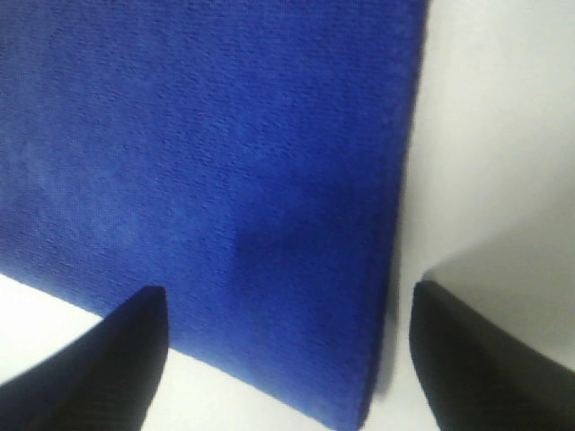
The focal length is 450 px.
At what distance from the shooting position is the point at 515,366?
78 millimetres

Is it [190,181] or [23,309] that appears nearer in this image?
[190,181]

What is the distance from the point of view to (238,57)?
12.0cm

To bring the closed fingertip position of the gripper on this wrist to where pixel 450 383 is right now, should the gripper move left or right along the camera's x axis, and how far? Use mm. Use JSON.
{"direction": "right", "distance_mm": 35}

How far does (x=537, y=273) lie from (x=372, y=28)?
0.070 meters

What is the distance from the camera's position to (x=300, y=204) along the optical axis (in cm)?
12.5

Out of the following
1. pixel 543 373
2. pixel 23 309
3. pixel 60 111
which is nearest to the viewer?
pixel 543 373

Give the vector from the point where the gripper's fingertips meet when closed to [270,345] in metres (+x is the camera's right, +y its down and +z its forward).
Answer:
(-0.006, 0.015, 0.023)

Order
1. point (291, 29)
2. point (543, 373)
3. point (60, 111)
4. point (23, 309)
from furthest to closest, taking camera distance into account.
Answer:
point (23, 309), point (60, 111), point (291, 29), point (543, 373)

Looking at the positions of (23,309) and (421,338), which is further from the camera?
(23,309)

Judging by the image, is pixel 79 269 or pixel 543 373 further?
pixel 79 269

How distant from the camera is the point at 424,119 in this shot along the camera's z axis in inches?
4.24

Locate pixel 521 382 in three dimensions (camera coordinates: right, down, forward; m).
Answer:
(0.038, 0.029, 0.073)

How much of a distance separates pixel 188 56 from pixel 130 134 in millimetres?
34

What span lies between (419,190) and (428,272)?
0.075 feet

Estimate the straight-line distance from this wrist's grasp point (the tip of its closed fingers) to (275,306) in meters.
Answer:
0.018

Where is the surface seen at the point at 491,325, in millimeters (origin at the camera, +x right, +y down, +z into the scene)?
(42, 26, 93)

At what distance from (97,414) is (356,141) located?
0.080 m

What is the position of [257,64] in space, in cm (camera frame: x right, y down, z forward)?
(-0.8, -3.6, 11.9)

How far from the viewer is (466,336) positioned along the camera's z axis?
90 mm

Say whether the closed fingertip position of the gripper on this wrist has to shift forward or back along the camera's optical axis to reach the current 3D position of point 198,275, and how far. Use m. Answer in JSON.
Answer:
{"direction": "forward", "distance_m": 0.028}

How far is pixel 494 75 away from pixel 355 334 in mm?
77

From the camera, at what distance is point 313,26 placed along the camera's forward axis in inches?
4.32

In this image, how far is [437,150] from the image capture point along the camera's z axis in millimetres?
109

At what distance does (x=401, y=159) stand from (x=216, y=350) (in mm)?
92

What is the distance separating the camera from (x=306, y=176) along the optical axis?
12.2 centimetres

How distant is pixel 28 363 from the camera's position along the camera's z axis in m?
0.215
